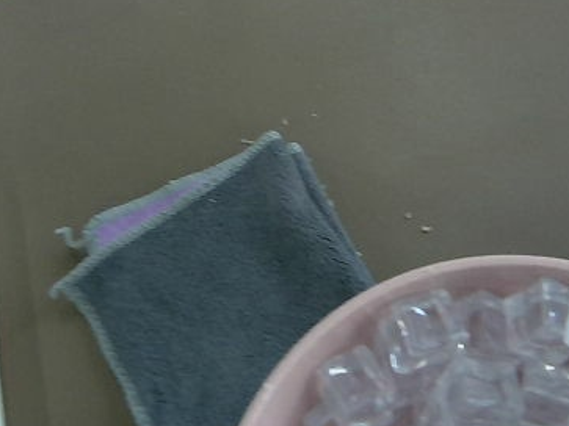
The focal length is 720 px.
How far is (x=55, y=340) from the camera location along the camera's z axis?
0.377 meters

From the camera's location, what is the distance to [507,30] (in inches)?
15.07

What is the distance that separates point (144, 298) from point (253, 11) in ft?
0.566

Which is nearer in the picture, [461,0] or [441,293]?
[441,293]

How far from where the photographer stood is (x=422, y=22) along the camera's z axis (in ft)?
1.286

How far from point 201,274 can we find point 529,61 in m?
0.203

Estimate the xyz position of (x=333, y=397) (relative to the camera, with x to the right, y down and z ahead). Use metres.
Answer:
(0.018, 0.067, 0.271)

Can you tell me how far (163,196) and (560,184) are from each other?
0.202m

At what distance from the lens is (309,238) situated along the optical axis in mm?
359

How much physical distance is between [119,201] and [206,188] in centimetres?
5.1

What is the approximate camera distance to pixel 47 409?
36.9 cm

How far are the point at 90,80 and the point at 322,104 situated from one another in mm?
137

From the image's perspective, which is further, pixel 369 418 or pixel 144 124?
pixel 144 124

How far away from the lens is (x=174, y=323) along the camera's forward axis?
36.0 cm

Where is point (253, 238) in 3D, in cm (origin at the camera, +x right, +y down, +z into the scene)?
(-1.6, 1.3, 36.5)

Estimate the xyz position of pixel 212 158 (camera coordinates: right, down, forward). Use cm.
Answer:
(-3.9, -2.9, 39.1)

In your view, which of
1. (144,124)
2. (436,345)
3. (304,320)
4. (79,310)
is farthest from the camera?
(144,124)

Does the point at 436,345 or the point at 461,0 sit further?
the point at 461,0

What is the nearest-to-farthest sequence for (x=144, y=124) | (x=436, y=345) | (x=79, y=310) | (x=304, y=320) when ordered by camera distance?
(x=436, y=345), (x=304, y=320), (x=79, y=310), (x=144, y=124)

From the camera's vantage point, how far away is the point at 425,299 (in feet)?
0.882

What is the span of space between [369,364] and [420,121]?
0.504ft

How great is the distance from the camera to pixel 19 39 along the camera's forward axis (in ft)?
1.414

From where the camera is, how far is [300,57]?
399mm
